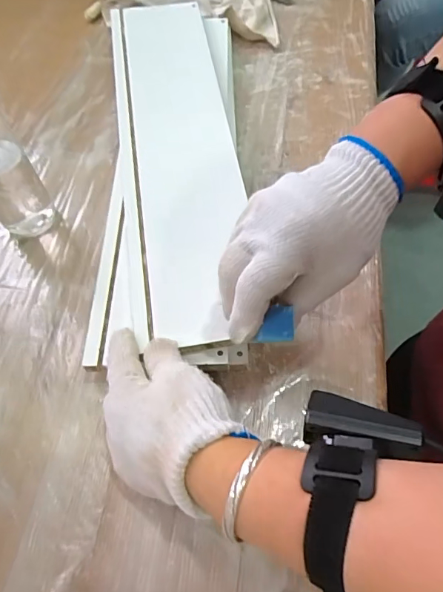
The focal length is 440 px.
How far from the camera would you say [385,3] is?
3.061 feet

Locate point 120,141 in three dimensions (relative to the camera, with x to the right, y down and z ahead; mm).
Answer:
(-116, -178, 536)

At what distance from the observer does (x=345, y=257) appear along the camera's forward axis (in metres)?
0.288

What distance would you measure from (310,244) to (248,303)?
0.054 metres

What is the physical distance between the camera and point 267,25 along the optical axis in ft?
2.154

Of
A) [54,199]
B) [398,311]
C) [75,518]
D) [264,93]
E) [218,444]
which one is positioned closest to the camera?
[218,444]

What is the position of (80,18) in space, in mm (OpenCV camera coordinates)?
(-199, -392, 673)

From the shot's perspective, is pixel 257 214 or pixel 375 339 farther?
pixel 375 339

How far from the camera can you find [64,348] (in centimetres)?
39.9

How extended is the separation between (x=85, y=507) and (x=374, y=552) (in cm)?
22.6

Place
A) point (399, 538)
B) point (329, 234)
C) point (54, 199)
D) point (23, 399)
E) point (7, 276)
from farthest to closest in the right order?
point (54, 199), point (7, 276), point (23, 399), point (329, 234), point (399, 538)

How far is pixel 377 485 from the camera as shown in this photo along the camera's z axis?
20.4cm

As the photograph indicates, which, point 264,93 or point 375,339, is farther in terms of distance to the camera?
point 264,93

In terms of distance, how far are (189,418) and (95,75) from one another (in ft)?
1.708

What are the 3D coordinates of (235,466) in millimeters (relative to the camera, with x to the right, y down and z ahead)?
(8, 94, 237)

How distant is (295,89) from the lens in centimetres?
59.3

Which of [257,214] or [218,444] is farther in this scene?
[257,214]

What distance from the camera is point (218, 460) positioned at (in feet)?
0.790

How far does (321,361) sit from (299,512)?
18.9 cm

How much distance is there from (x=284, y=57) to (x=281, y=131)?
0.150 m

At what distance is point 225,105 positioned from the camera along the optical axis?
568 millimetres

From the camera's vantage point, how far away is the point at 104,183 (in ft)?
1.682

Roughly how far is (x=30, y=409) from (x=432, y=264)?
45.90 inches
